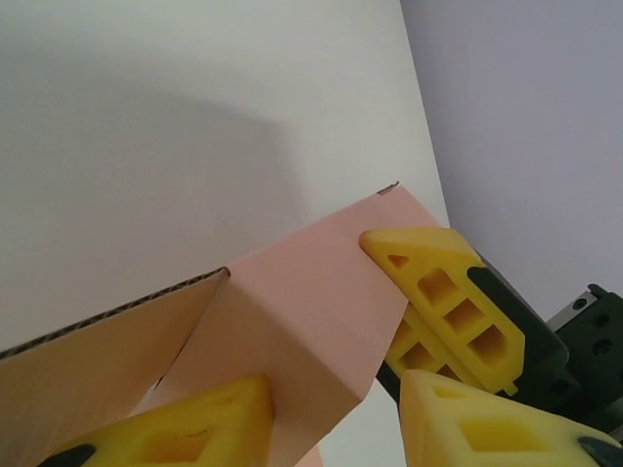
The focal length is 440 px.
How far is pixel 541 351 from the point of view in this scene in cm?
13.0

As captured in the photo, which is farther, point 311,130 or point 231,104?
point 311,130

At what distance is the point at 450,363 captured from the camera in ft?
0.438

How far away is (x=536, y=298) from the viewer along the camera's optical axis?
0.669 meters

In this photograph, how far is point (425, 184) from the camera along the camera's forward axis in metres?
0.614

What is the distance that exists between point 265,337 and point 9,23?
0.610ft

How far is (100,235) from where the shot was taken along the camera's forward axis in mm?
203

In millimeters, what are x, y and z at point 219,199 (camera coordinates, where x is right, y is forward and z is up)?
(-56, 271, 21)

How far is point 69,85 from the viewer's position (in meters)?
0.202

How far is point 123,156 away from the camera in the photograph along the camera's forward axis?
0.220 metres

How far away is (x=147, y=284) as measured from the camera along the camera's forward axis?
0.218 m

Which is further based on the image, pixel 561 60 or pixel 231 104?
pixel 561 60

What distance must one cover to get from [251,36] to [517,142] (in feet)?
1.549

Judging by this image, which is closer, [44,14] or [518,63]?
[44,14]

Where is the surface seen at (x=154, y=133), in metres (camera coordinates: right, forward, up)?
(-0.084, 0.238, 0.054)

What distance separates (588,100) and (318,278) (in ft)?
2.112

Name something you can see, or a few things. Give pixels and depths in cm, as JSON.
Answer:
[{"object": "paper box", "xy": [301, 313], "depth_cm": 9.5}]

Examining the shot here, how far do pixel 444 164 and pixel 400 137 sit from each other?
0.568 ft
